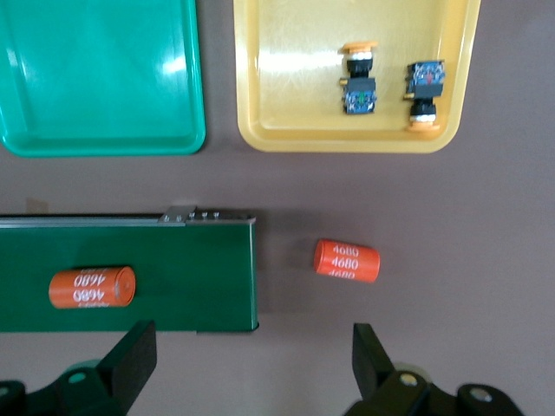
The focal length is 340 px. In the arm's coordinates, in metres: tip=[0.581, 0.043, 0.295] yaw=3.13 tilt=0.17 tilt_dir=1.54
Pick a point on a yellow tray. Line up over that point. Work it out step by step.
Yellow tray: pixel (290, 41)
Spot straight below the gripper: (269, 190)
Error right in the picture: about 0.028 m
Error up in the picture: about 0.183 m
Picture right, in the arm's axes = (cos(yaw), sin(yaw)) = (cos(3.13), sin(3.13)) = (-1.000, 0.012)
Picture up, in the arm's axes = (-sin(yaw), cos(yaw)) = (-0.012, -1.000)
Move = error right * picture right + error up * picture up = 0.028 * (-1.000, 0.012) + 0.183 * (-0.012, -1.000) = (-0.030, -0.183) m
Target = tip + move = (0.581, 0.043) + (-0.030, -0.183) = (0.551, -0.140) m
Distance to move = sqrt((-0.030)^2 + (-0.183)^2) = 0.185 m
Lined up before the move (within 0.02 m)? 0.185 >= 0.02, so no
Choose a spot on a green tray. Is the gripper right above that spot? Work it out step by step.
Green tray: pixel (193, 264)
Spot straight below the gripper: (269, 190)
Error right in the picture: about -0.093 m
Error up in the picture: about -0.077 m
Picture right, in the arm's axes = (cos(yaw), sin(yaw)) = (cos(3.13), sin(3.13)) = (-1.000, 0.012)
Picture up, in the arm's axes = (-sin(yaw), cos(yaw)) = (-0.012, -1.000)
Move = error right * picture right + error up * picture up = -0.093 * (-1.000, 0.012) + (-0.077) * (-0.012, -1.000) = (0.094, 0.076) m
Target = tip + move = (0.581, 0.043) + (0.094, 0.076) = (0.675, 0.119) m
Distance to move = sqrt(0.094^2 + 0.076^2) = 0.121 m
Lined up (within 0.02 m)? 0.121 >= 0.02, so no
